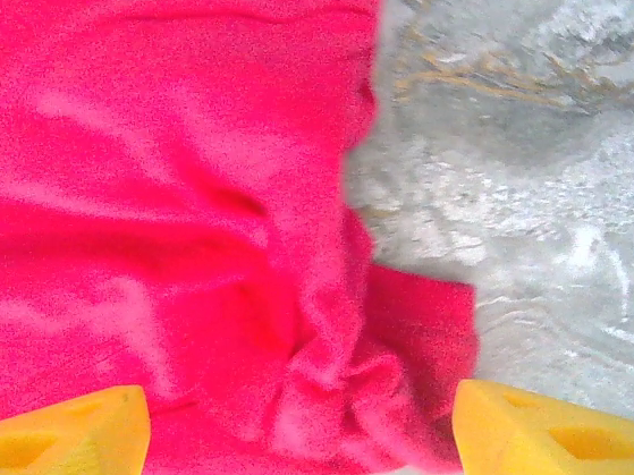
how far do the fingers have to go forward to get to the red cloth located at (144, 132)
About 93mm.
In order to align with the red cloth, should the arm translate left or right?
Hmm, left.
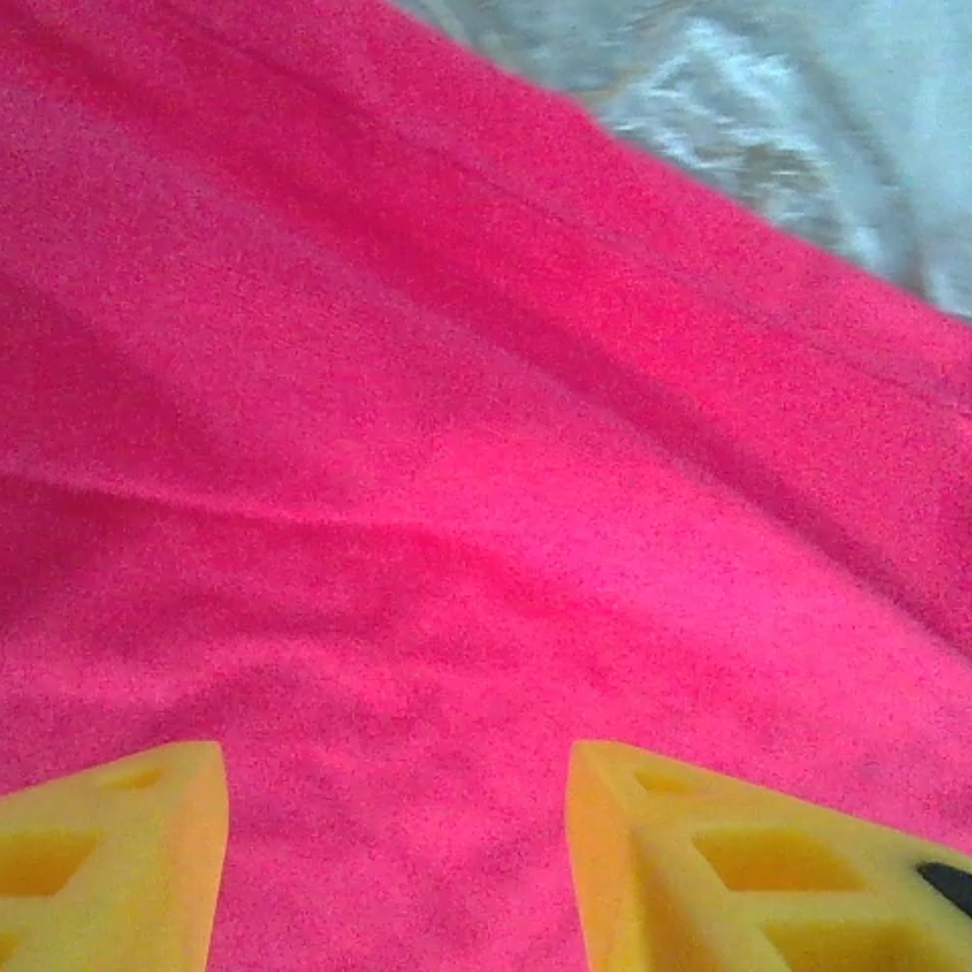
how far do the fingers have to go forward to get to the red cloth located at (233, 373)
About 55mm.
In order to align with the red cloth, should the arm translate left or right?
Hmm, left.
